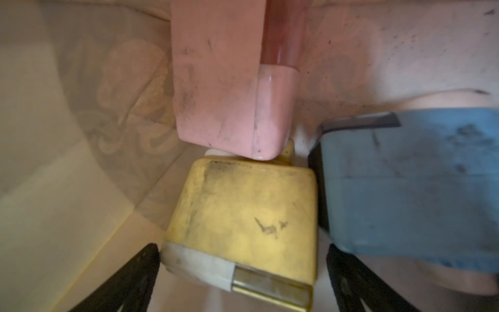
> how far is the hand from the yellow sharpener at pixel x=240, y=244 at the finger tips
1.5 cm
